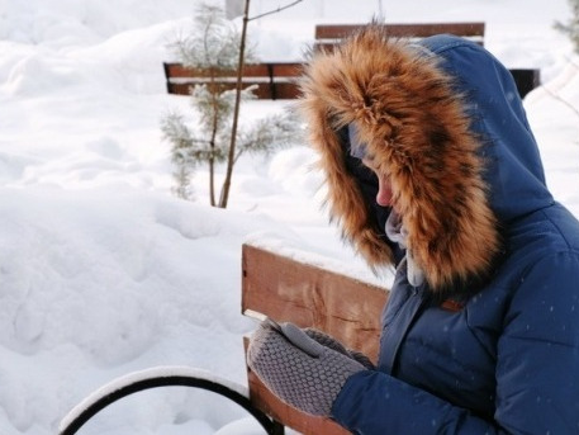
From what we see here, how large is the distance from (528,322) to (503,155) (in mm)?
308

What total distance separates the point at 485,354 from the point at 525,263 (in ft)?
0.62

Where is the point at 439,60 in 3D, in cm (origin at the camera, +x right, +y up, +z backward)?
(28, 29, -159)

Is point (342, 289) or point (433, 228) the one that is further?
point (342, 289)

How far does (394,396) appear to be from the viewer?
1618mm

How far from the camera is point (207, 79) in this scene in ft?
22.2

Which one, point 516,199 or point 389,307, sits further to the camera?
point 389,307

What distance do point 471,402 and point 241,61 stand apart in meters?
4.71

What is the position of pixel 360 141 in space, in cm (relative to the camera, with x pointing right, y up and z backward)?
(14, 15, -166)

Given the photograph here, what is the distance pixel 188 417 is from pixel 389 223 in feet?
5.80

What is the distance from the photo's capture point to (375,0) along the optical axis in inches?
1318

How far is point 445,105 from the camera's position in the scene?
5.04 ft

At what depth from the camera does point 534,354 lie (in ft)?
4.60

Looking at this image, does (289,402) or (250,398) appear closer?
(289,402)

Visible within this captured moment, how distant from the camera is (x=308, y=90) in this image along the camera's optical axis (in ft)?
6.01

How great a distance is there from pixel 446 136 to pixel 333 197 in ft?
1.87

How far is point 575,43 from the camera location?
9901mm

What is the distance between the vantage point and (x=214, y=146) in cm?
648

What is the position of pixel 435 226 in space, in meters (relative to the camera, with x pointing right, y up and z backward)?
(0.27, -0.02, -1.58)

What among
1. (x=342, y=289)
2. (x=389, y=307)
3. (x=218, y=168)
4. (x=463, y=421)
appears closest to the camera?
(x=463, y=421)

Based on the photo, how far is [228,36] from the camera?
22.1 ft

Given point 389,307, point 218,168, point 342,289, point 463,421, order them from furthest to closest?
point 218,168, point 342,289, point 389,307, point 463,421

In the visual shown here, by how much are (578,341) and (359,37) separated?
717 millimetres
